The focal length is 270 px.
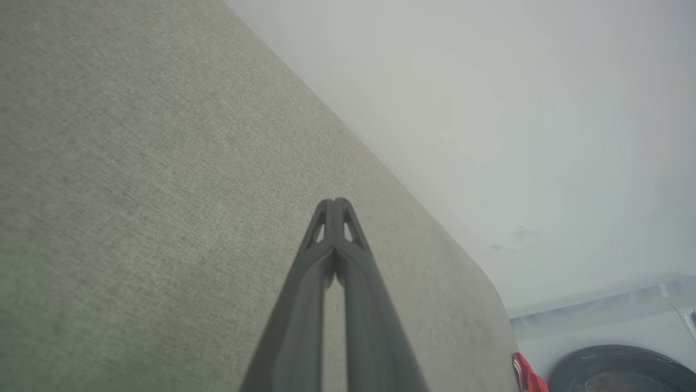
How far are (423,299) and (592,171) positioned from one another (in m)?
0.643

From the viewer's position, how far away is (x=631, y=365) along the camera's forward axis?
0.876 metres

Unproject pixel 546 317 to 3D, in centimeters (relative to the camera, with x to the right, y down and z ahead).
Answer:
(83.3, 54.4, 107.6)

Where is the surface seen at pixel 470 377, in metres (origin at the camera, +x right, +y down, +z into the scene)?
(0.161, 0.248, 0.336)

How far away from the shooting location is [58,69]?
15.2 centimetres

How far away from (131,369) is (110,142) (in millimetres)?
126

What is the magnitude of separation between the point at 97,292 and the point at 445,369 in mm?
335

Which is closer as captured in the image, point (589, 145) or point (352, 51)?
point (352, 51)

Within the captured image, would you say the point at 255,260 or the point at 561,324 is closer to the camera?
the point at 255,260

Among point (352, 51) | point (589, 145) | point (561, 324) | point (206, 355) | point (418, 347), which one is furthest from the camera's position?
point (561, 324)

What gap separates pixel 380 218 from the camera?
0.352m

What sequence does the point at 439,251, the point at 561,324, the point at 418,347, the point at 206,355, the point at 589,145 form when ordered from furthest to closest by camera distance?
1. the point at 561,324
2. the point at 589,145
3. the point at 439,251
4. the point at 418,347
5. the point at 206,355

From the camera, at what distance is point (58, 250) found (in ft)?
0.391

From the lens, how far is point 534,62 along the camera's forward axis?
517 millimetres

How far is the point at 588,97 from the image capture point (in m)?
0.547

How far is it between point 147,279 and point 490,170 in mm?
726

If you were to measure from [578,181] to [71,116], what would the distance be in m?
0.933

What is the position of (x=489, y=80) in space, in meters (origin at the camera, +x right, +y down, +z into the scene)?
(0.296, -0.220, 0.546)

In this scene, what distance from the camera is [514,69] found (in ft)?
1.730

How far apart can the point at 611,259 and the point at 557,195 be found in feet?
1.327

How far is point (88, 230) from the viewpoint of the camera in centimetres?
13.0

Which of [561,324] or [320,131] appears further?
[561,324]

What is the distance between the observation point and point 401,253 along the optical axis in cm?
35.0
